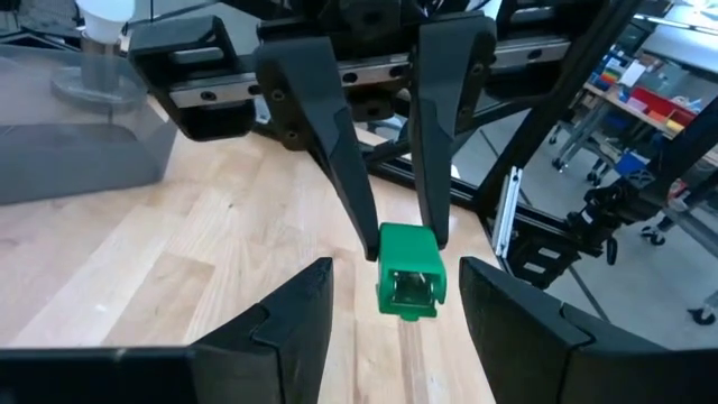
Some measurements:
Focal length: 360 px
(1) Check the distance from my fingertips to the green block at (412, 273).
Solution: approximately 1.3 centimetres
